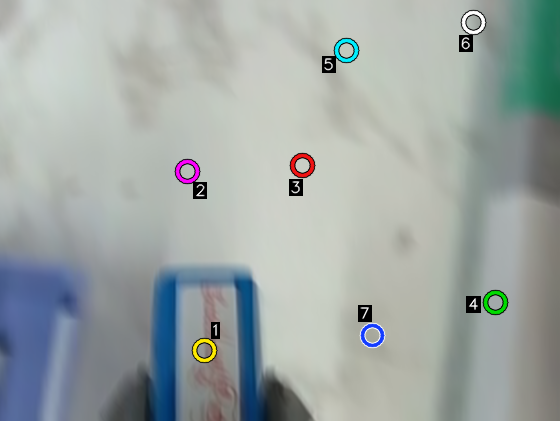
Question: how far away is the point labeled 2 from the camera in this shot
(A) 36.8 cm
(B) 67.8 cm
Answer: (A)

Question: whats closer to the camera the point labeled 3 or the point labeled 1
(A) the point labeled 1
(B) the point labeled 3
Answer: (A)

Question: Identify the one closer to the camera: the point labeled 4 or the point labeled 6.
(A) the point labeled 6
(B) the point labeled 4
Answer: (B)

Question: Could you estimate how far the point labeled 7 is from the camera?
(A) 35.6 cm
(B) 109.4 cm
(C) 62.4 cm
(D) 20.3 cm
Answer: (A)

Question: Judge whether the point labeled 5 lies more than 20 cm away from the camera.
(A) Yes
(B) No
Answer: (A)

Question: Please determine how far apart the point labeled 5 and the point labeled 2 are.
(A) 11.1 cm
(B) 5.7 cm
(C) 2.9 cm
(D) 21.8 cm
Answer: (A)

